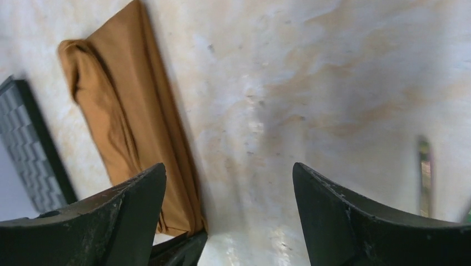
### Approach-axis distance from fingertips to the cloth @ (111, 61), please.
About 12.8 cm.

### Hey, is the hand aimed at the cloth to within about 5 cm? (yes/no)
No.

